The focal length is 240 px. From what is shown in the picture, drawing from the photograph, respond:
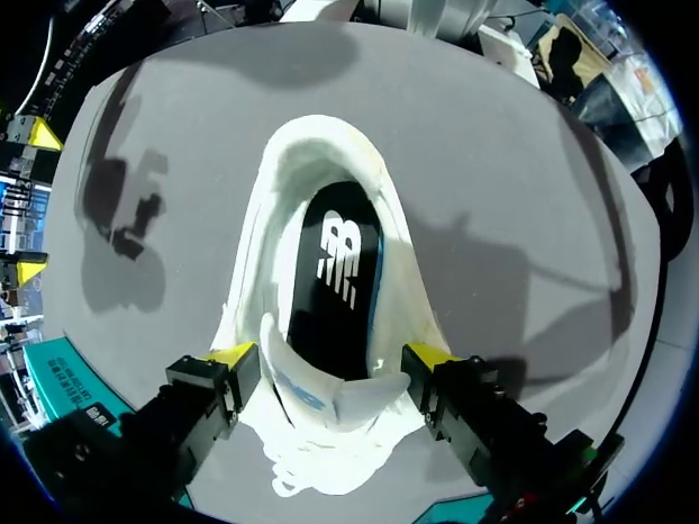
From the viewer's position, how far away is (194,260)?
0.19m

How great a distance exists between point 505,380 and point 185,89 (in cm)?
51.9

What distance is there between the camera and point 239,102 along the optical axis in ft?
0.63

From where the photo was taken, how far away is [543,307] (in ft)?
0.62

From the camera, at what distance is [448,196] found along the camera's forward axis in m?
0.19

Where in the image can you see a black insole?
(339,273)

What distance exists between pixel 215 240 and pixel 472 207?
0.776 feet

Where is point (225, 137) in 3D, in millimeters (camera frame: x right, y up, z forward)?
(-125, 126, 193)

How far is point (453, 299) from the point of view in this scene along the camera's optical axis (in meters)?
0.19

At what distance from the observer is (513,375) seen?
19.0cm

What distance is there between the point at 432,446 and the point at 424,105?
35.8cm

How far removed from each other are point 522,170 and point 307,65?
0.26m

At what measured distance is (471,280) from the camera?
0.19 m

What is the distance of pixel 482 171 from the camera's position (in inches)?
7.50

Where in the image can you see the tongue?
(326, 390)

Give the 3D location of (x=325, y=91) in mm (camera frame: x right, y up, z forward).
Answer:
(-23, 169, 192)

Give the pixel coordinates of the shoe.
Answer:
[272,238]
